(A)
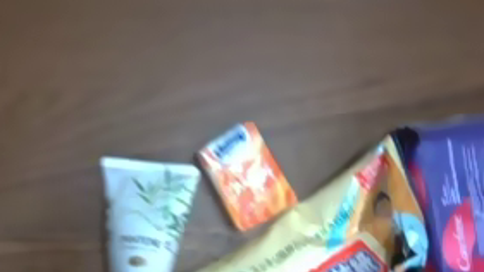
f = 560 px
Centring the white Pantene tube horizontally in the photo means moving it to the right.
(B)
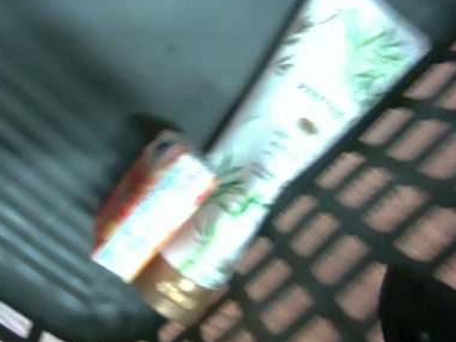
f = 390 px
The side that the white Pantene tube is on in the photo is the right.
